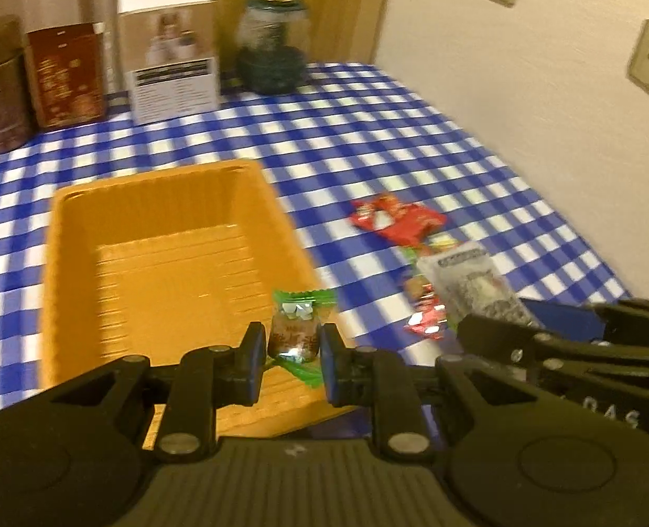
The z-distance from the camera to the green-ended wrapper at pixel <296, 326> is 6.1 inches.
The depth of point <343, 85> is 27.5 inches.
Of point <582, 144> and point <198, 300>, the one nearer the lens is point <198, 300>.
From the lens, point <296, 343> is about 6.0 inches away.
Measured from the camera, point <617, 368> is 3.8 inches away.
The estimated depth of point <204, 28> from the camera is 17.9 inches.
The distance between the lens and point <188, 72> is 19.5 inches.
